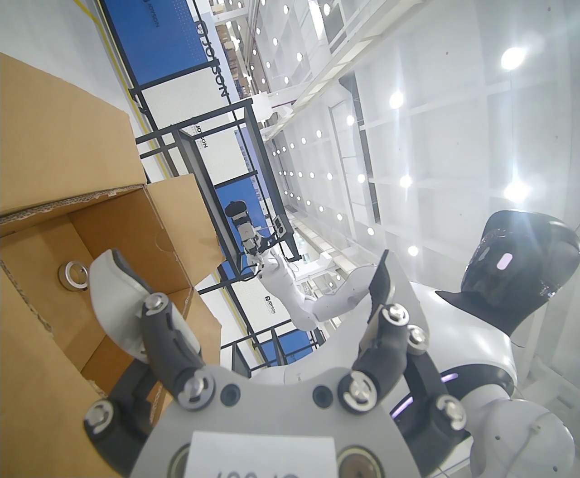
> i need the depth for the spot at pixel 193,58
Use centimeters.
242.6 centimeters
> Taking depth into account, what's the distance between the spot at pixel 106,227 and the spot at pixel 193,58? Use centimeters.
302.1 centimeters
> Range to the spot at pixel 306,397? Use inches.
2.2 inches
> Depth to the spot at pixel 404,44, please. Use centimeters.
376.8 centimeters
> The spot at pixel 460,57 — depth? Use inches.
123.8 inches
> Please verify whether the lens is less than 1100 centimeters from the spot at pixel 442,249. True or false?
True
